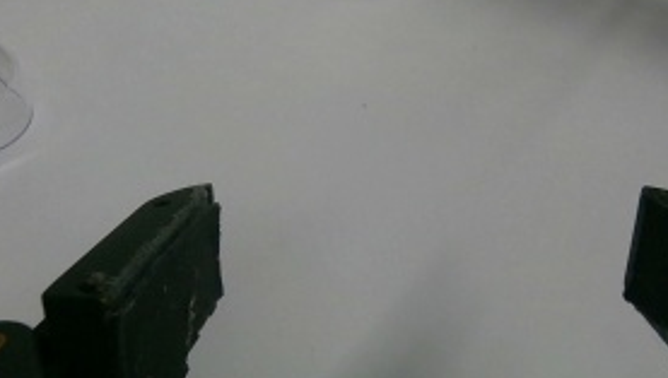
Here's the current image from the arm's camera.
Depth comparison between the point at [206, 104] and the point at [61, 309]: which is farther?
The point at [206, 104]
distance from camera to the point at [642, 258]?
9.0 cm
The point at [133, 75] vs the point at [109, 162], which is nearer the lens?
The point at [109, 162]
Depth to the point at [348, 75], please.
25.9 cm
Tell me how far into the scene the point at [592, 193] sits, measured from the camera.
23.7 cm
